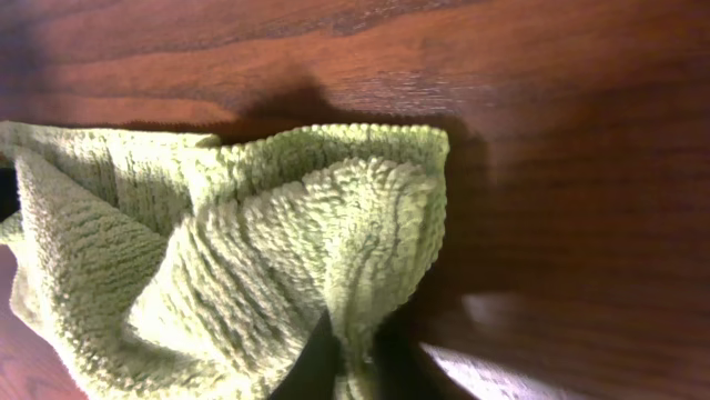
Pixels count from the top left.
<question>Give me the range from the camera to the cloth @ column 222, row 256. (Unit: cm) Roughly is fine. Leave out the unit.</question>
<answer>10</answer>
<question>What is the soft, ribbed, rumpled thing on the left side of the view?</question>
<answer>A pale yellow-green cloth</answer>
<question>camera to point column 459, row 256 distance pls
(Unit: cm) Roughly is fine. Leave out the unit.</question>
<answer>8</answer>
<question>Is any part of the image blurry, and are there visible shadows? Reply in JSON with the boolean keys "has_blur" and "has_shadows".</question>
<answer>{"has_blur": true, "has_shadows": true}</answer>
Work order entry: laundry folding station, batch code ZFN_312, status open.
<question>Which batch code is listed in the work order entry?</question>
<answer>The batch code listed is ZFN_312.</answer>
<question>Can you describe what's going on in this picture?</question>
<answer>A crumpled, pale yellow-green cloth with a ribbed texture lies on a dark reddish-brown wood-grain surface. Dark, blurry shapes, probably parts of the gripper, show at the bottom and left edges. The right side of the surface is mostly bare.</answer>
